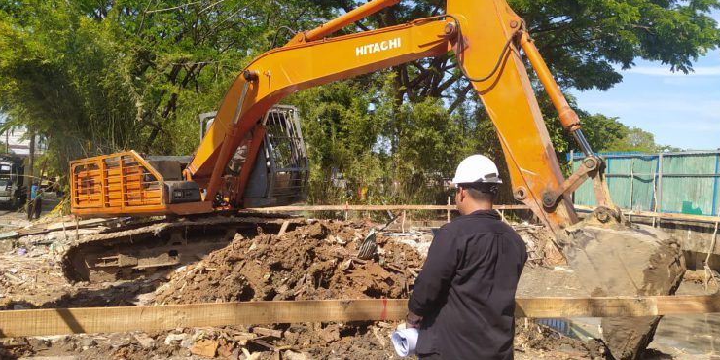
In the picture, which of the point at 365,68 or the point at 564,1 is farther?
the point at 564,1

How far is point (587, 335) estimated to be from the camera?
7.96 m

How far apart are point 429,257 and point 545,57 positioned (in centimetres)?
2106

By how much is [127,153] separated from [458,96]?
589 inches

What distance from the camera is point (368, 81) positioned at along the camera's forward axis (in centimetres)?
2137

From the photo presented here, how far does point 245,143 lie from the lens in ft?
31.5

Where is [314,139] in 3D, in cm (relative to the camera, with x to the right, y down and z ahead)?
(-147, -131, 1858)

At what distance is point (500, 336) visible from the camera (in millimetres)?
2753

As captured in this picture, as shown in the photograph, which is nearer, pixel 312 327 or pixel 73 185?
pixel 312 327

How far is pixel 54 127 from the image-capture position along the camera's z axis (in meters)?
17.5

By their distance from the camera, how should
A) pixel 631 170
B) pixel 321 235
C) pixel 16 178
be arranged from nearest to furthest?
pixel 321 235
pixel 631 170
pixel 16 178

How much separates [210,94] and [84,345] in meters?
15.0

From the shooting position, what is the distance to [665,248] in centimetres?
448

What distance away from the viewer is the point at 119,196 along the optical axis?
9.45 m

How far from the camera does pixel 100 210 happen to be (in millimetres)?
9649

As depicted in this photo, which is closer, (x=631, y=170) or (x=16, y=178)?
(x=631, y=170)

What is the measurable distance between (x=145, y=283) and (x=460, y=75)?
1546 centimetres

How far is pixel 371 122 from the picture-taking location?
62.5 ft

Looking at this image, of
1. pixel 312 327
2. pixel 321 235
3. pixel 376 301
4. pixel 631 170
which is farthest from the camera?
pixel 631 170

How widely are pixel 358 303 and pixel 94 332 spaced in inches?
69.6

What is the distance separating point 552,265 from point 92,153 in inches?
545

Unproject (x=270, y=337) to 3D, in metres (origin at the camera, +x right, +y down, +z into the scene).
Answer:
(-0.99, 1.74, 6.33)

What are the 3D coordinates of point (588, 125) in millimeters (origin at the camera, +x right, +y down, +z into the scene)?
(9250, -2229, 23154)
